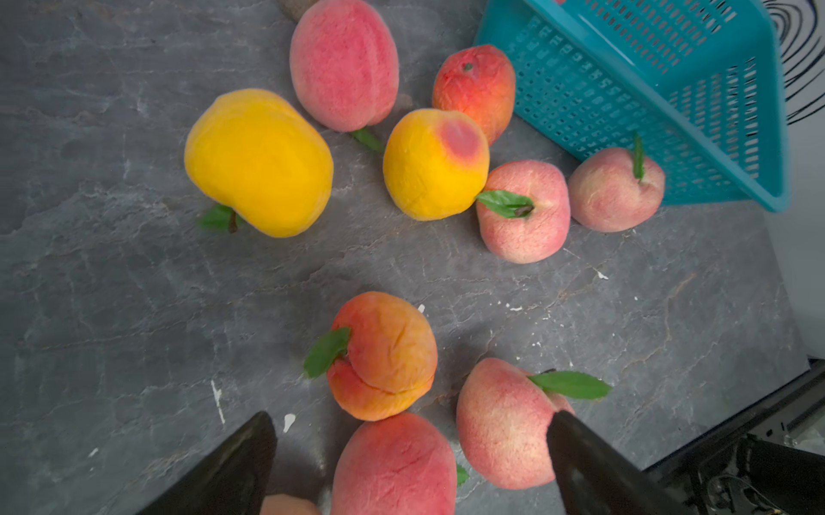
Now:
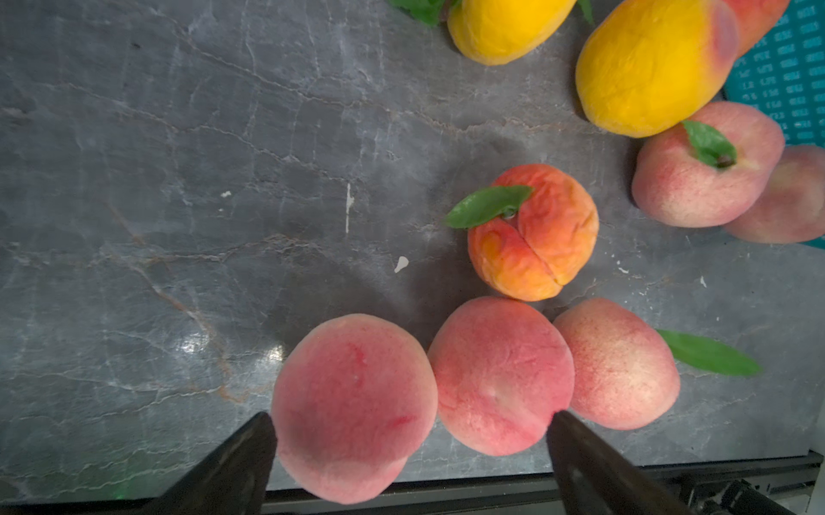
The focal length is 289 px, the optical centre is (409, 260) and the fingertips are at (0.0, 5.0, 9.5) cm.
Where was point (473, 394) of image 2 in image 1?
out of view
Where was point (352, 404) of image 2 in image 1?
out of view
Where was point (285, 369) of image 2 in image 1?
out of view
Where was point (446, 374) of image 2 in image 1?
out of view
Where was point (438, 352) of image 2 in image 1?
[332, 506]
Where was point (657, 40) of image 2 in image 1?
[413, 164]
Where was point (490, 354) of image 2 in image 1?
[355, 500]
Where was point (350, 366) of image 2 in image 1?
out of view
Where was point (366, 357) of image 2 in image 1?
out of view
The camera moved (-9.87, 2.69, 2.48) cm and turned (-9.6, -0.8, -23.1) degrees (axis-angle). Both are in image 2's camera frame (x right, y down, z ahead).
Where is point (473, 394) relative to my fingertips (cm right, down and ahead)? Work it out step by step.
In image 1: out of view, so can't triangulate
Depth by eye ≈ 13.4 cm
Right of the camera ≈ 3.0 cm
Down from the camera ≈ 5.8 cm
Offset = (right, down, depth) - fingertips = (3.0, 5.8, 13.4) - (0.0, 5.0, 9.5) = (3.0, 0.8, 3.9) cm
Would the fingertips close on that exact spot? no
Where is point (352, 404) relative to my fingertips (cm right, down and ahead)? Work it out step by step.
In image 1: out of view, so can't triangulate
Depth by eye ≈ 10.4 cm
Right of the camera ≈ -2.1 cm
Down from the camera ≈ 4.9 cm
Offset = (right, down, depth) - fingertips = (-2.1, 4.9, 10.4) - (0.0, 5.0, 9.5) = (-2.1, -0.1, 0.9) cm
Would the fingertips close on that exact spot? maybe
